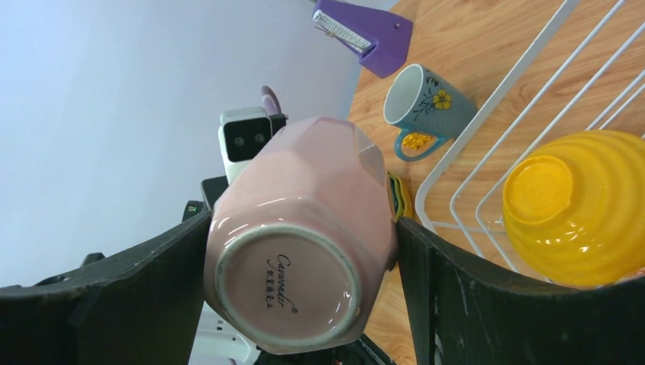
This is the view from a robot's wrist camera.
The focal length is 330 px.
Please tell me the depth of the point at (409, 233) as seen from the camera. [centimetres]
The depth is 12.3 cm.
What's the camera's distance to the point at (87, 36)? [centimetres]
69.6 cm, roughly.
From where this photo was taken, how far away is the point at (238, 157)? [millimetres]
I'd say 287 mm.
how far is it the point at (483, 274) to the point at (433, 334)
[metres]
Roughly 0.032 m in a straight line.
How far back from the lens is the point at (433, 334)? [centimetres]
I'd say 9.9 cm.
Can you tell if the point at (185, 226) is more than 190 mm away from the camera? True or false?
false
